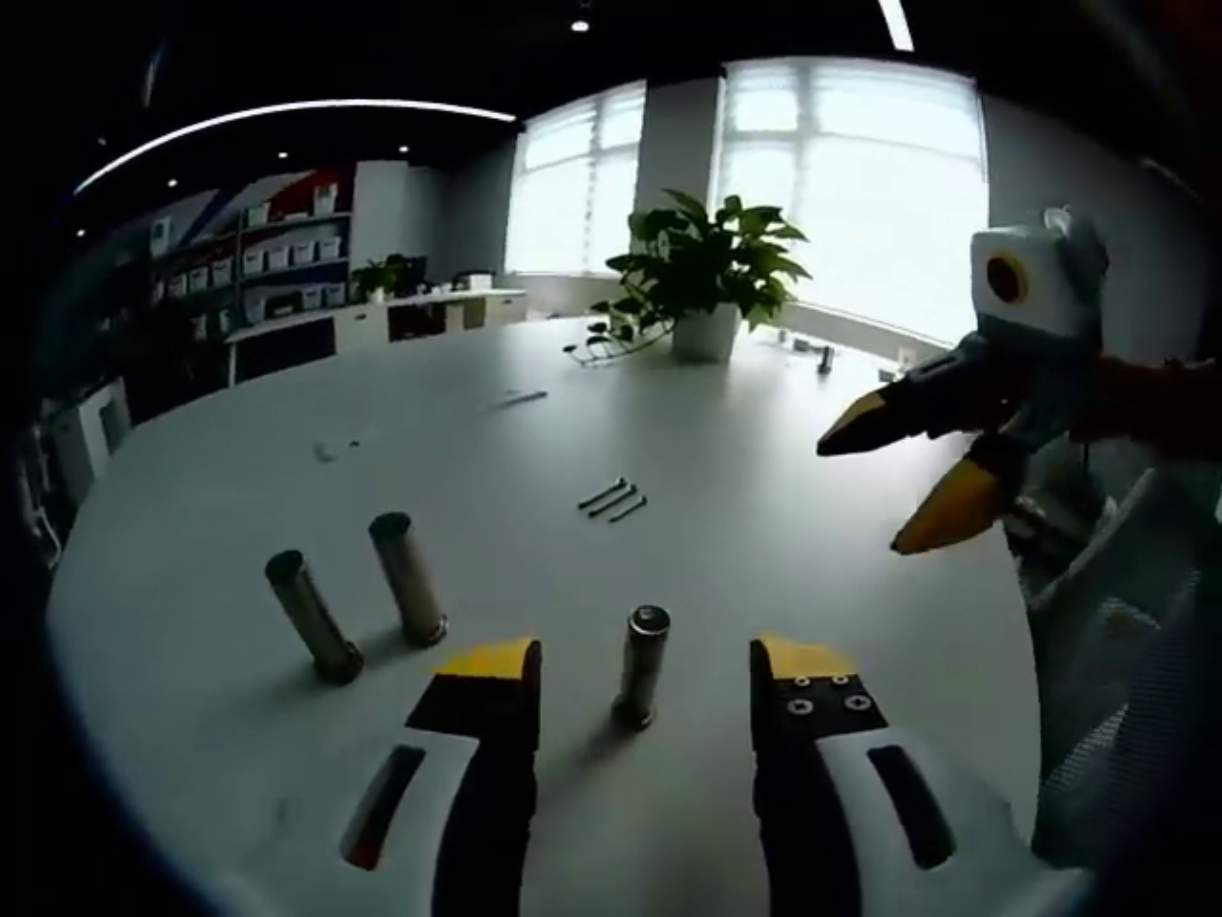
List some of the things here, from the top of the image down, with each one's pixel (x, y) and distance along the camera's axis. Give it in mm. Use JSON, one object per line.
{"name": "green potted plant", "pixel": [692, 274], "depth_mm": 704}
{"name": "green potted plant", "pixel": [373, 281], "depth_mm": 2516}
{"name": "white cabinet", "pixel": [501, 310], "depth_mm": 3174}
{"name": "white cabinet", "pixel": [361, 327], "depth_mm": 2178}
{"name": "metal cylinder", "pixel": [422, 621], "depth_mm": 160}
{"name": "metal cylinder", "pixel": [648, 625], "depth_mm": 120}
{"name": "metal cylinder", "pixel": [337, 660], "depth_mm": 128}

